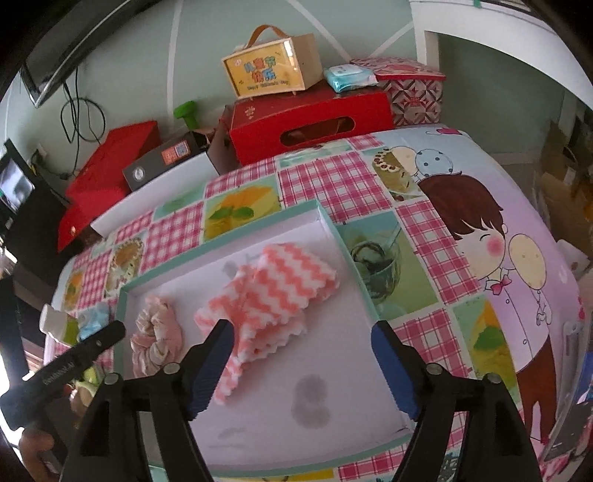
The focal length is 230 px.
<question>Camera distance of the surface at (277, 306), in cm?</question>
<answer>17.4 cm</answer>
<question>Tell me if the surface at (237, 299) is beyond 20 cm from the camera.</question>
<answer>nope</answer>
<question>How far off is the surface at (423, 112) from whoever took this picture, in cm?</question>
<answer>42.4 cm</answer>
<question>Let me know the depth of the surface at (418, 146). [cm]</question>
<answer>28.1 cm</answer>
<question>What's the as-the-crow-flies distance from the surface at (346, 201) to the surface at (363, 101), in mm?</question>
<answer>276 mm</answer>
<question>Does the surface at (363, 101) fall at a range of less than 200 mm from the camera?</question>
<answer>nope</answer>
